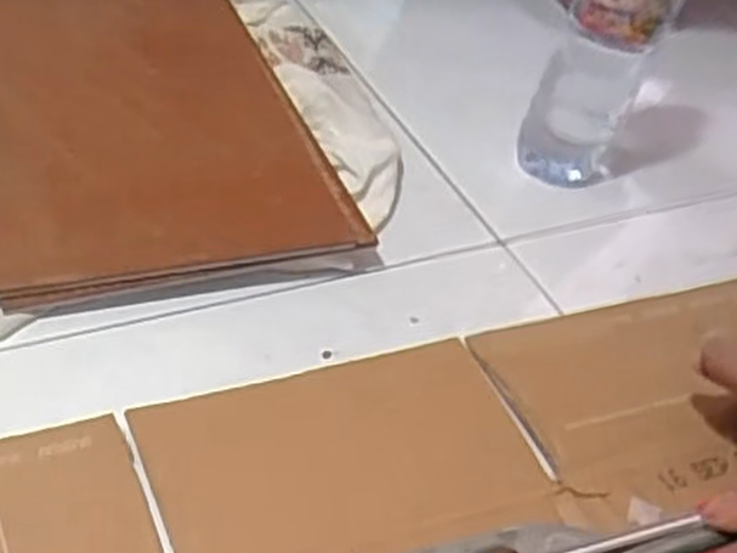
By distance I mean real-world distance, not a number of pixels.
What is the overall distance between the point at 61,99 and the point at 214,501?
342 millimetres

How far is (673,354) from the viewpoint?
0.660 meters

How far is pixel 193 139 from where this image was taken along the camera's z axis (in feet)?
2.220

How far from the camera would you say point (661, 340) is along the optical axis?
2.192 ft

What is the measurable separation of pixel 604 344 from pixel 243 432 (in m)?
0.251

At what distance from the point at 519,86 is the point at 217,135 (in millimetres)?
299

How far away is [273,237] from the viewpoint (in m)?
0.619

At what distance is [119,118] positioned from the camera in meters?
0.680

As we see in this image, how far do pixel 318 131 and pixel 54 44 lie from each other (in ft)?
0.709

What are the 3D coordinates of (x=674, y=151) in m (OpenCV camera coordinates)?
(0.236, -0.097, 0.848)

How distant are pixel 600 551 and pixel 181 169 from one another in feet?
1.236

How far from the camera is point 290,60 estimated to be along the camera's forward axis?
0.799 metres

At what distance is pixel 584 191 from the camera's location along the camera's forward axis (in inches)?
30.36

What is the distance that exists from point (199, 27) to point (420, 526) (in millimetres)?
469

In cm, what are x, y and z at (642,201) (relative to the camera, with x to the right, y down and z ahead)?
(20.0, -5.4, 79.1)

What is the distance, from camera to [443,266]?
0.690 m

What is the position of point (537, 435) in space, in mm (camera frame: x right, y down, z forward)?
(95, 94, 580)

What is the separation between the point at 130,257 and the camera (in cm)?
58.2
